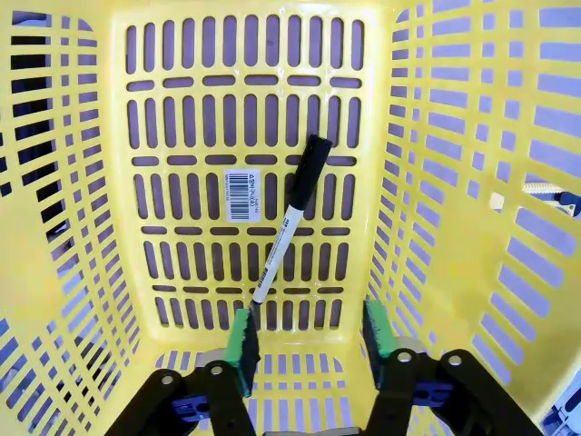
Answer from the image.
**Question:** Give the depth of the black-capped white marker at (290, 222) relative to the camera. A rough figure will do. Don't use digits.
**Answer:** two hundred twenty-four millimetres

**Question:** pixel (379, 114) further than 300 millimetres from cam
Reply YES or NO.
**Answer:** NO

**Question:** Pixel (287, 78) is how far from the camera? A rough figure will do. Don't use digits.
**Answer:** one hundred ninety-eight millimetres

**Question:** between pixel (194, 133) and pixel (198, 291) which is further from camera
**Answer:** pixel (198, 291)

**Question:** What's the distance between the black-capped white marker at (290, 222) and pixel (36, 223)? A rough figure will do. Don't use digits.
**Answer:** one hundred sixty millimetres

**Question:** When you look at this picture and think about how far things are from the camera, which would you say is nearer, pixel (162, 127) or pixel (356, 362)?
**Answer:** pixel (162, 127)

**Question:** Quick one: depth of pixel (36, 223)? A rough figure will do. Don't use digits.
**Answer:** one hundred thirty-eight millimetres

